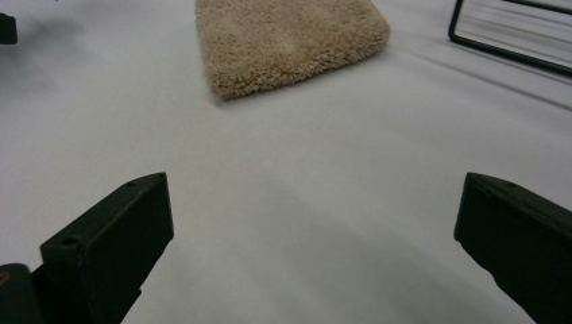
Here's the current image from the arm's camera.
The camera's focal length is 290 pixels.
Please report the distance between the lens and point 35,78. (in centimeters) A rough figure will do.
Approx. 26 centimeters
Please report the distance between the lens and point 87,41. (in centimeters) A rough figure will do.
Approx. 29 centimeters
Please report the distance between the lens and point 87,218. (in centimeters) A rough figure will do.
Approx. 7 centimeters
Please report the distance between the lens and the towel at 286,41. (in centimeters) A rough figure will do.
Approx. 21 centimeters
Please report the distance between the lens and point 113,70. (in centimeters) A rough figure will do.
Approx. 25 centimeters
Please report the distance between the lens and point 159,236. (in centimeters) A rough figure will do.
Approx. 9 centimeters
